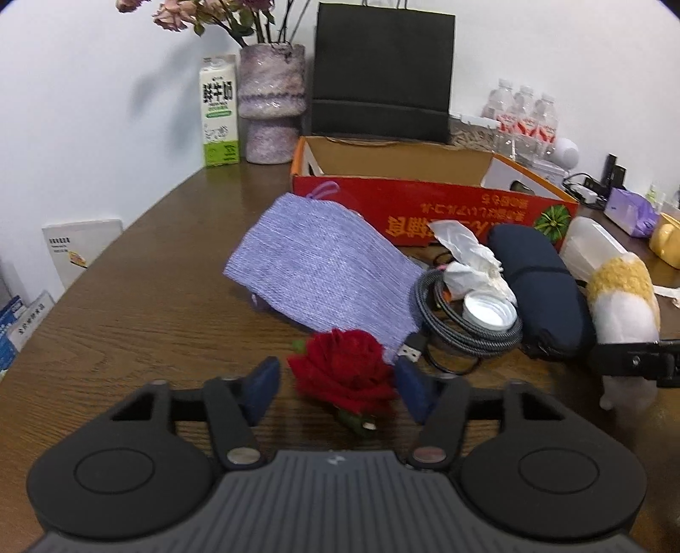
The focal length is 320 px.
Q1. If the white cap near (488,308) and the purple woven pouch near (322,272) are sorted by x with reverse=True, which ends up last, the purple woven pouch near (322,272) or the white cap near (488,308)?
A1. The purple woven pouch.

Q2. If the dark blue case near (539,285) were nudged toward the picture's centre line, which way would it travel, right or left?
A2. Left.

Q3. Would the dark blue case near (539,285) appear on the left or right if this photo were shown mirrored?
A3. Left.

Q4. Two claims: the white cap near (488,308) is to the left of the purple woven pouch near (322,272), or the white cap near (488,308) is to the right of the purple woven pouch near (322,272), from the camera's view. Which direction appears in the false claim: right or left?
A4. Left.

